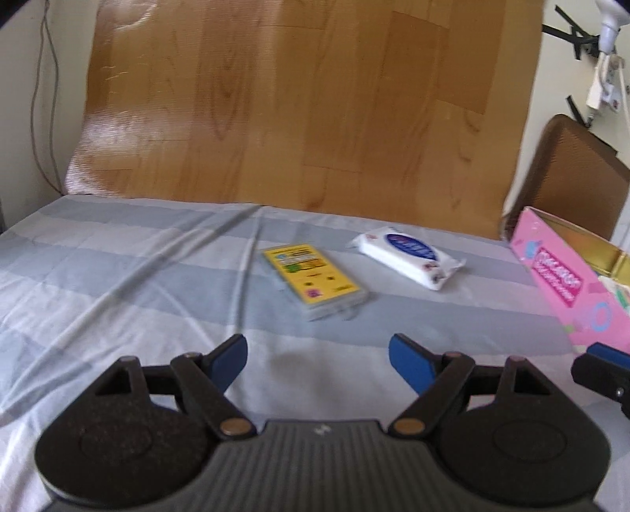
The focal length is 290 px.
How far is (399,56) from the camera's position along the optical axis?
0.315 meters

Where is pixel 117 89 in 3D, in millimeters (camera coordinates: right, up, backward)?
(-335, 295, -321)

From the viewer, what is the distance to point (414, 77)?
33.3cm

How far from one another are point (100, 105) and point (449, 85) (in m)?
0.559

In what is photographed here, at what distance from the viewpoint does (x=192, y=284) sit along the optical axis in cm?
21.2

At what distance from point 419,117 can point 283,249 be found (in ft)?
0.952

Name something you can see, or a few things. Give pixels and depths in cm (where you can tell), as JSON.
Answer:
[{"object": "yellow-labelled clear pack", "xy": [313, 281]}, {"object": "pink box", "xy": [567, 288], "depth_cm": 23.8}, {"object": "blue oval label", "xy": [409, 249], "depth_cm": 28.5}, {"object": "striped sheet", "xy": [118, 276], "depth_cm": 20.1}, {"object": "wood-patterned mat", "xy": [295, 110], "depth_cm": 36.6}]

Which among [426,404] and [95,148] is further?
[95,148]

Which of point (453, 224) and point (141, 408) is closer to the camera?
point (141, 408)

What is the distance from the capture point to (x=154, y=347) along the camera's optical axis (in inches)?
6.12

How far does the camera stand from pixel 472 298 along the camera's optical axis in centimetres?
25.3

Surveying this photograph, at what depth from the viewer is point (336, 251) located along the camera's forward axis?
0.291 metres

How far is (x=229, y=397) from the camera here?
5.51 inches

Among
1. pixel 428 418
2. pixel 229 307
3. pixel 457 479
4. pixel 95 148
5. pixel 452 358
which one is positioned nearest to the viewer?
pixel 457 479

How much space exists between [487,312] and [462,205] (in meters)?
0.264

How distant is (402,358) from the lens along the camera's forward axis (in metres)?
0.129

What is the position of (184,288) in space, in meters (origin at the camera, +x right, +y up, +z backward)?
(-0.106, -0.014, -0.207)

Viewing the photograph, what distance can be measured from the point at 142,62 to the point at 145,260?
1.137 feet
